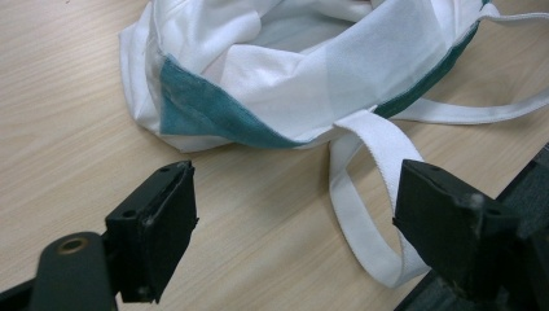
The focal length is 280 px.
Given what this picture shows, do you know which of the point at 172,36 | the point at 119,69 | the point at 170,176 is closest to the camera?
the point at 170,176

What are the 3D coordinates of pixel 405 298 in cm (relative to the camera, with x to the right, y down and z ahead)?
(8.1, 8.8, 17.2)

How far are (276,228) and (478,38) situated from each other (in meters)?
0.312

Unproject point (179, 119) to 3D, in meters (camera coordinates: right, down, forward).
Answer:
(-0.057, -0.021, 0.167)

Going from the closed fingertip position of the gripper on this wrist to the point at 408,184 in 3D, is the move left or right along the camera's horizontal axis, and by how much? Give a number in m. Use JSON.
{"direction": "right", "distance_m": 0.033}

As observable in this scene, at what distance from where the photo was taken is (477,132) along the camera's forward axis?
0.239 metres

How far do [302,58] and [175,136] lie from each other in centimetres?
9.9

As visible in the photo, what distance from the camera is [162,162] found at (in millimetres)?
205

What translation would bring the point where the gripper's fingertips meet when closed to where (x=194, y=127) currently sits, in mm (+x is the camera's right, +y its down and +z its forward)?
(-57, -24, 55)

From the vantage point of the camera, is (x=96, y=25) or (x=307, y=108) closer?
(x=307, y=108)

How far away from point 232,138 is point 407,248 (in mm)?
103

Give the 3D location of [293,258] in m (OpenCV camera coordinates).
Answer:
(0.012, 0.064, 0.176)

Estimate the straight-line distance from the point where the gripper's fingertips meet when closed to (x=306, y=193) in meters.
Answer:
0.089

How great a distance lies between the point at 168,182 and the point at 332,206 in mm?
138

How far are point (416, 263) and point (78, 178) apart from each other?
0.211 metres

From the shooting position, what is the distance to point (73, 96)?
228 mm

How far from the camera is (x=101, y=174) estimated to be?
0.196 m

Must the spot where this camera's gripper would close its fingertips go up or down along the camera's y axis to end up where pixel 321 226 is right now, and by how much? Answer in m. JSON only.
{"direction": "down", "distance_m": 0.040}

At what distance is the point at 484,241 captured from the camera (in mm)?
63

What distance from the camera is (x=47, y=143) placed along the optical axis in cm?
20.4

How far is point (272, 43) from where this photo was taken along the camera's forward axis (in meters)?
0.264

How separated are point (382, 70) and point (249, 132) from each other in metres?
0.114

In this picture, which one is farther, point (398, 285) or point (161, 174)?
point (398, 285)

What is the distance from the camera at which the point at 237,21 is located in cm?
20.0

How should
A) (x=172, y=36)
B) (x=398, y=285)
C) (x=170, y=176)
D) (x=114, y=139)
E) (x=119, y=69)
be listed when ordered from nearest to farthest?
1. (x=170, y=176)
2. (x=398, y=285)
3. (x=172, y=36)
4. (x=114, y=139)
5. (x=119, y=69)

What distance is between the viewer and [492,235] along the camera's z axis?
0.205 feet

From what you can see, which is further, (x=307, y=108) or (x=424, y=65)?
(x=424, y=65)
